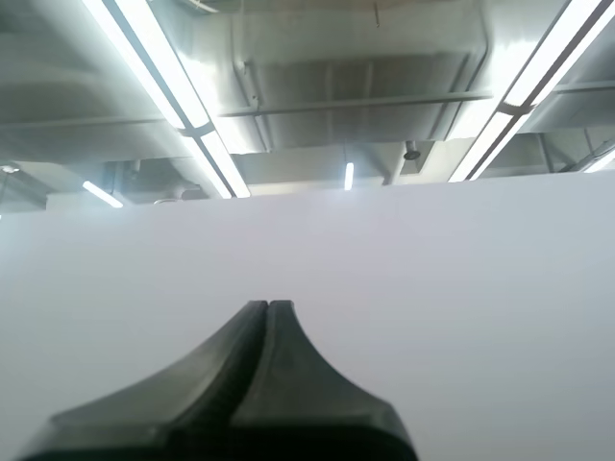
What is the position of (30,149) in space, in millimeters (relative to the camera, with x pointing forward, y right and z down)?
(2774, -2131, -601)

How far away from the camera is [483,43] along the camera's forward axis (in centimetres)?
187.4

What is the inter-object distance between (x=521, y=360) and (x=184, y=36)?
2.184 metres

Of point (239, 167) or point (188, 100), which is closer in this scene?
point (188, 100)

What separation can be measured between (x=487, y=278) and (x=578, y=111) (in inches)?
102.20

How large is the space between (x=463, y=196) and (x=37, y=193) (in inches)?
198.02

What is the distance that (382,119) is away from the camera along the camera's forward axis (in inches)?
95.55

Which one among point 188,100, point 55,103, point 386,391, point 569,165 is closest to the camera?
point 386,391

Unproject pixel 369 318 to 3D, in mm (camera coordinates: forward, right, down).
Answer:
(488, 72, 116)

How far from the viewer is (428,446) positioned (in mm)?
444

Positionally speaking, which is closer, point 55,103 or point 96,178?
point 55,103

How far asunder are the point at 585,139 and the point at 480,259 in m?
3.799

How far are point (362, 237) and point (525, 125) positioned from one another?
2.619 meters

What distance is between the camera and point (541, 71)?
1816 mm

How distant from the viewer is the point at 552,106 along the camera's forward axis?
7.784 feet

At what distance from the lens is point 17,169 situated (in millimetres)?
3957

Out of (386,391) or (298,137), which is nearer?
(386,391)

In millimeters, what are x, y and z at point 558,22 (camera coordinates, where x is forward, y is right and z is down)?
(1566, 1035, -877)

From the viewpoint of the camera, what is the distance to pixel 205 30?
201.9cm

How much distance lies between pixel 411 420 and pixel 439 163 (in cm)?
343.5

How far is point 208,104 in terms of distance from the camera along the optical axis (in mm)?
2294

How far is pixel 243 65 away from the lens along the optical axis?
2.019 meters

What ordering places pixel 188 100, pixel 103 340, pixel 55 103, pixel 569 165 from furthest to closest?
pixel 569 165
pixel 55 103
pixel 188 100
pixel 103 340
